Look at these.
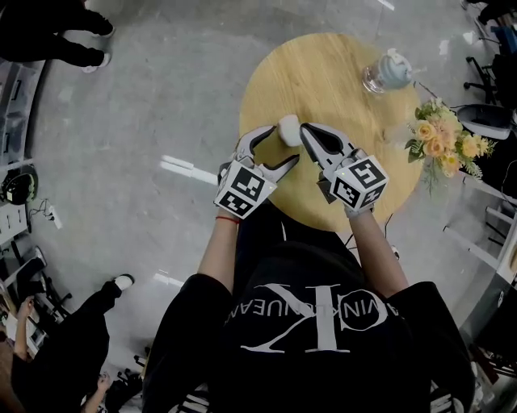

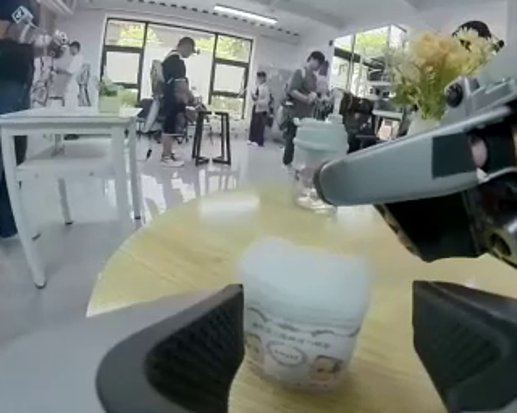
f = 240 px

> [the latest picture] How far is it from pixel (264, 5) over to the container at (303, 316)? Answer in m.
It's about 4.874 meters.
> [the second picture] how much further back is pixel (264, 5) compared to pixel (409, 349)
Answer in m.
Something like 3.296 meters.
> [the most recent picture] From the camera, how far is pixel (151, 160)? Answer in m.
Estimated at 3.288 meters.
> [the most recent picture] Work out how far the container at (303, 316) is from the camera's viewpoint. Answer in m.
Depth: 0.114 meters.
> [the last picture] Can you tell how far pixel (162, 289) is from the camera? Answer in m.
Pixel (162, 289) sits about 0.230 meters away.
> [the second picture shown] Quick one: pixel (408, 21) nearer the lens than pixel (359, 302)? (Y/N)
N.
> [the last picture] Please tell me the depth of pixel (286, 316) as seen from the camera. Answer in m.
I'd say 0.117 meters.
